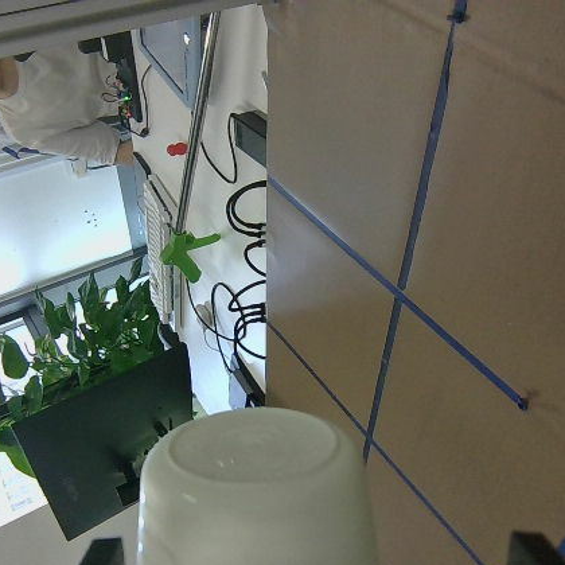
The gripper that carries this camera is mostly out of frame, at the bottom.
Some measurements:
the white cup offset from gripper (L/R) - 1.3 cm to the left
